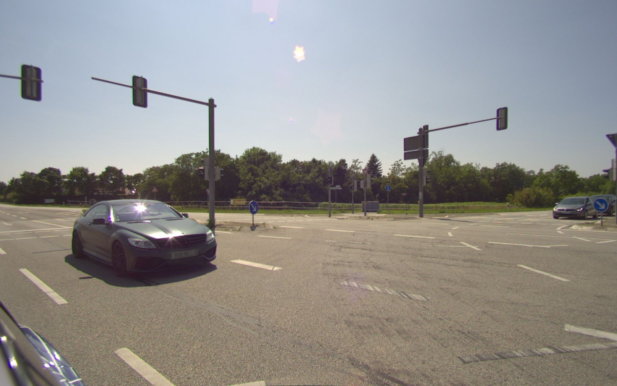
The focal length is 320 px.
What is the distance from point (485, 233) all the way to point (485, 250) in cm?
415

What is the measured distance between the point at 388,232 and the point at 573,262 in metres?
6.33

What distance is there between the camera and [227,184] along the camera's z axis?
80.0 meters

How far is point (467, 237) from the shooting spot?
34.6 ft

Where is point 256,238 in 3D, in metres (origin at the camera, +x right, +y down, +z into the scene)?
(-1.66, 1.58, 11.22)

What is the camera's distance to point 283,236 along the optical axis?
11385 millimetres

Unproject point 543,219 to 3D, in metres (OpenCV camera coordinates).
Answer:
(14.65, 1.66, 19.57)

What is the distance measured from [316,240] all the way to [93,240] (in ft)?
19.7

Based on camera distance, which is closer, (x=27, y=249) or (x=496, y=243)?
(x=496, y=243)

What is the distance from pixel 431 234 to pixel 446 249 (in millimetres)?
3189

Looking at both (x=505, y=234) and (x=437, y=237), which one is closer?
(x=437, y=237)

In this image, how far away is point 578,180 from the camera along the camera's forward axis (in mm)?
56007

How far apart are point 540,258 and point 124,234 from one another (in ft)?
29.3

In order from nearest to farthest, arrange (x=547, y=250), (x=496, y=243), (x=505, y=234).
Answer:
(x=547, y=250) < (x=496, y=243) < (x=505, y=234)

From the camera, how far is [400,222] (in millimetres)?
17533

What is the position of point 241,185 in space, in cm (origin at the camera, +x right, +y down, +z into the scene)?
(-1538, -148, 7889)

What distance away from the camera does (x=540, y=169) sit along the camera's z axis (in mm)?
60322

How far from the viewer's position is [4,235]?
13966 mm

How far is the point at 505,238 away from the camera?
10.1 meters

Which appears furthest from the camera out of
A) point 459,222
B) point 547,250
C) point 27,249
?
point 459,222

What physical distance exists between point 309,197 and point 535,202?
42354 millimetres

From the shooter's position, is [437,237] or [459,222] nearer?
[437,237]

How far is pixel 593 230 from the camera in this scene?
13104 millimetres
